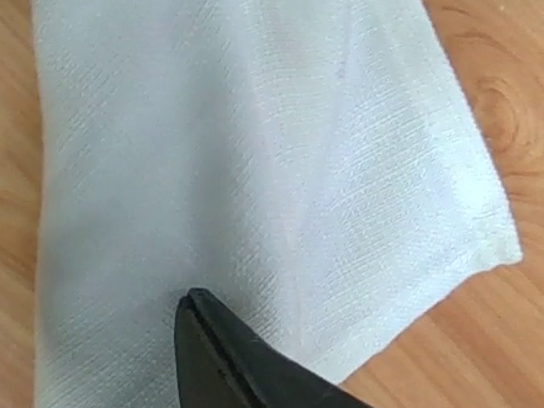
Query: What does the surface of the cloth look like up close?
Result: It has a fine, ribbed weave with thin lines running across it.
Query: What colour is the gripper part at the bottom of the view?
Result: Black
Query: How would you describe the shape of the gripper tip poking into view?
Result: Narrow with a rounded end
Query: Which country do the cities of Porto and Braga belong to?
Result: Porto and Braga are both in Portugal.
Query: The napkin near (x=233, y=144) — depth, in m? Answer in JSON.
Result: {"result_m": 0.177}
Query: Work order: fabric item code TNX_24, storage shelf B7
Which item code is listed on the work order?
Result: TNX_24
Query: I'd like to know the distance between the napkin near (x=233, y=144) and the point at (x=494, y=53). Measure in m. Answer in JSON.
Result: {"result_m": 0.063}
